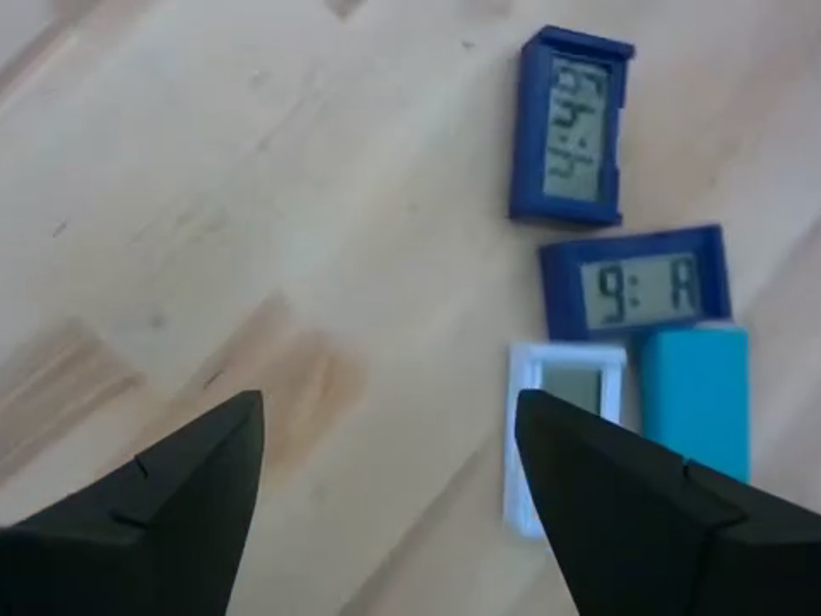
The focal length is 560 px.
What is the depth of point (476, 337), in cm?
18.9
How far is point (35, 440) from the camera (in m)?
0.165
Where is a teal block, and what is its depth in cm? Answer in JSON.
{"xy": [698, 402], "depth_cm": 18.7}
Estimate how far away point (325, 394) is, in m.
0.180
